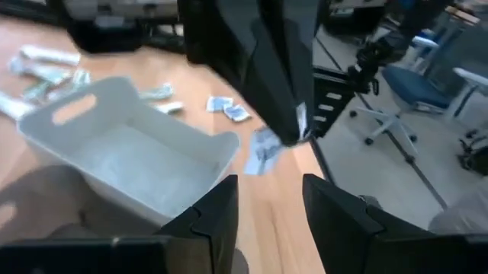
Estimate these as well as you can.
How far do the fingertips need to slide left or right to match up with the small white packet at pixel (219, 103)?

left by 0.063 m

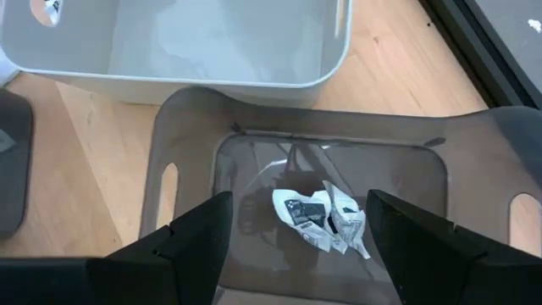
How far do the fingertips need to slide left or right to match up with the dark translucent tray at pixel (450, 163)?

right by 0.117 m

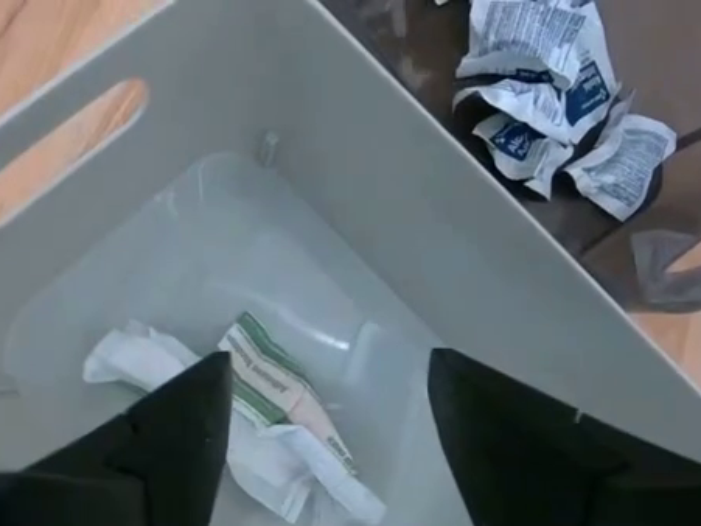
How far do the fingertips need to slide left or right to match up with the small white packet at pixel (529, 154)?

right by 0.090 m

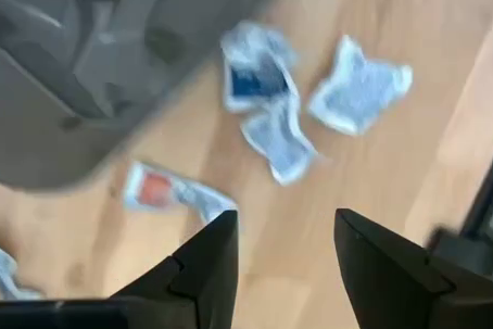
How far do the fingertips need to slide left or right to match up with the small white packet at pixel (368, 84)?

right by 0.056 m

